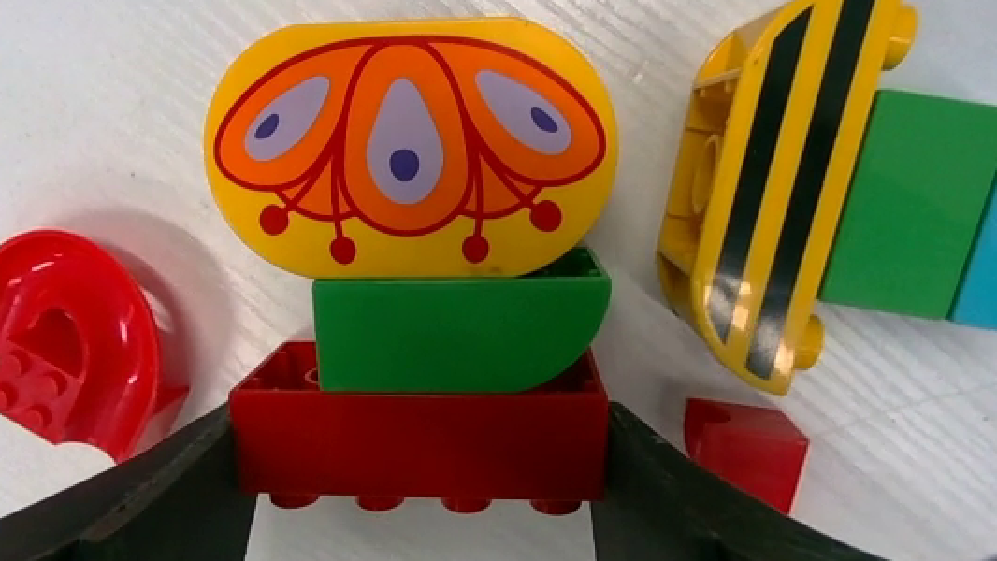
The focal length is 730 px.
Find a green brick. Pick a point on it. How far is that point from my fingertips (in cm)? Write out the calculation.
Where the fingertips would meet: at (416, 417), depth ≈ 14.9 cm
Green brick: at (930, 156), depth ≈ 10.4 cm
Ahead = object depth - fingertip depth = 10.4 - 14.9 = -4.5 cm
Right of the fingertips ≈ 7.6 cm
Down from the fingertips ≈ -4.3 cm
Straight-line distance = √(ahead² + right² + down²) = √((-4.5)² + 7.6² + (-4.3)²) = 9.8 cm
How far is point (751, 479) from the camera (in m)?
0.135
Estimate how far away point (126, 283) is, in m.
0.139
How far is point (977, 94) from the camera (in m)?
0.129
